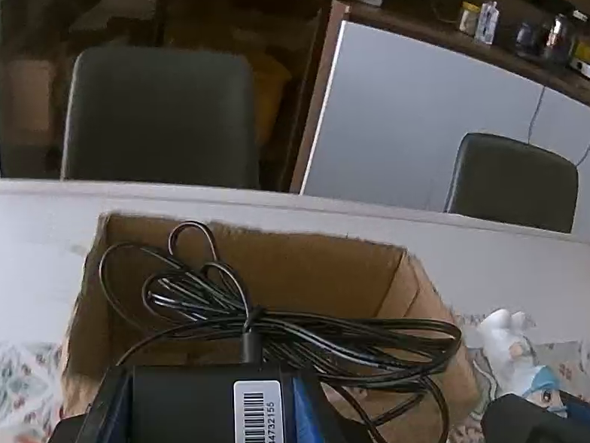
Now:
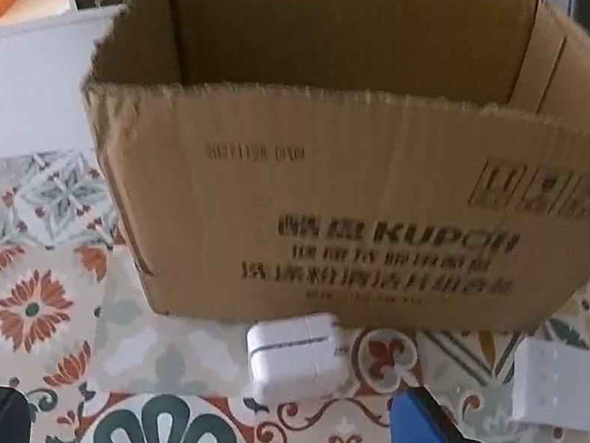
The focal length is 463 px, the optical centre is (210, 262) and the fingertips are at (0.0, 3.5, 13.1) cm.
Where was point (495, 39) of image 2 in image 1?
[362, 286]
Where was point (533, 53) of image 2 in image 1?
[391, 299]
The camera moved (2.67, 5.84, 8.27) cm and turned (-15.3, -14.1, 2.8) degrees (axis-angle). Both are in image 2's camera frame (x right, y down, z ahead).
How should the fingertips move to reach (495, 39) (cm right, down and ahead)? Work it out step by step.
Match in image 1: (362, 286)
Lens distortion: too large to triangulate
Estimated depth ≈ 22.0 cm
Right of the camera ≈ 17.5 cm
Down from the camera ≈ -13.7 cm
From the fingertips = (right, down, depth) - fingertips = (17.5, -13.7, 22.0) - (0.0, 3.5, 13.1) = (17.5, -17.2, 8.9) cm
If I closed now, would that point be between the fingertips? no
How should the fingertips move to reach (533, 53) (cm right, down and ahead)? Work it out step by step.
Match in image 1: (391, 299)
Lens distortion: too large to triangulate
Estimated depth ≈ 21.1 cm
Right of the camera ≈ 19.8 cm
Down from the camera ≈ -12.8 cm
From the fingertips = (right, down, depth) - fingertips = (19.8, -12.8, 21.1) - (0.0, 3.5, 13.1) = (19.8, -16.3, 8.0) cm
If I closed now, would that point be between the fingertips? no
